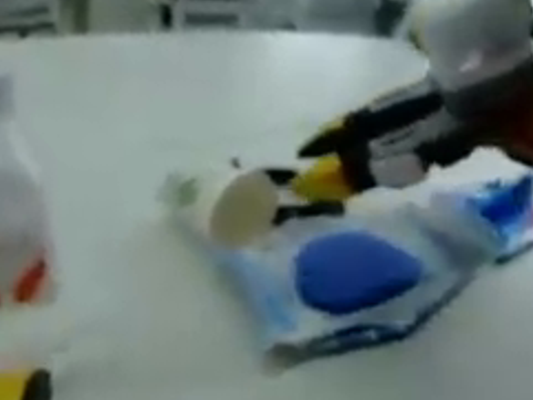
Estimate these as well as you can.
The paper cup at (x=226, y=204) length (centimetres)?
Around 8.6 cm, longest side.

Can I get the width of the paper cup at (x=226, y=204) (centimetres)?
That'd be about 5.8 cm.

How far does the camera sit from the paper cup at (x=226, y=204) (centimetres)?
Maybe 34.0 cm.

